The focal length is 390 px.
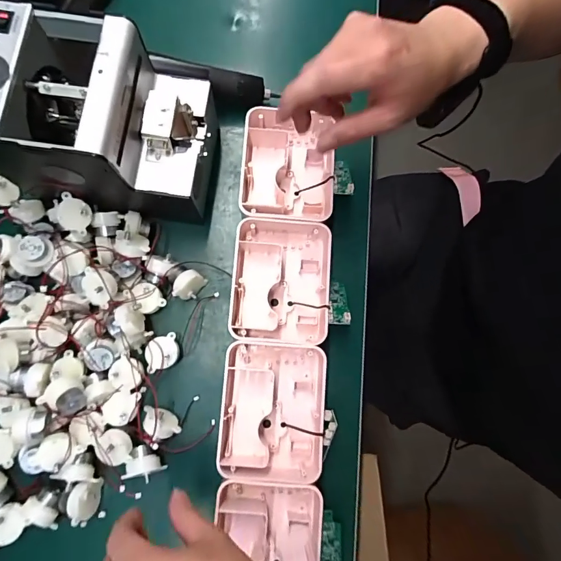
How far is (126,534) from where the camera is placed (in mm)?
274

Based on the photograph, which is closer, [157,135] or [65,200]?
[157,135]

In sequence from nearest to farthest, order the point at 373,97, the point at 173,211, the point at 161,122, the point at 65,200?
the point at 373,97 < the point at 161,122 < the point at 65,200 < the point at 173,211

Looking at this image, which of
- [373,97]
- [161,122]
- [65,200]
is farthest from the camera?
[65,200]

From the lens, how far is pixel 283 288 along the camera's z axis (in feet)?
1.392

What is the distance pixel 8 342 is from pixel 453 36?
46.9 centimetres

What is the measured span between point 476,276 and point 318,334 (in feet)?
0.672

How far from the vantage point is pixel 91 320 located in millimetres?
389

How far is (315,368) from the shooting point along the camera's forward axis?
40.8cm

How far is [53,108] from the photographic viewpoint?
14.23 inches

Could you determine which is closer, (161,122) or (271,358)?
(161,122)

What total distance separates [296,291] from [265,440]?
15.8 cm

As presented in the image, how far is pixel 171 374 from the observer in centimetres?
40.9

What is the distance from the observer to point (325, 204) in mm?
436

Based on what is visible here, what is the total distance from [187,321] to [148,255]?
82mm

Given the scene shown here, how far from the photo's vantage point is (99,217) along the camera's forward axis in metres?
0.407

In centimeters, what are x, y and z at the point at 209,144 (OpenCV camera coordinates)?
(-7.2, -13.9, 39.6)

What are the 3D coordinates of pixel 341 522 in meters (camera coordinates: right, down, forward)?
(0.059, 0.236, 0.378)

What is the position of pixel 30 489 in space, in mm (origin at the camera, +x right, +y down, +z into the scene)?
(-250, 209, 388)

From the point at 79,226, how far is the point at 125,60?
16.4 cm

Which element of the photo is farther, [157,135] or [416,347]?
[416,347]

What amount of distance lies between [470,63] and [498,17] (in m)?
0.037

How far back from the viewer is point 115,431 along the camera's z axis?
37.1 centimetres
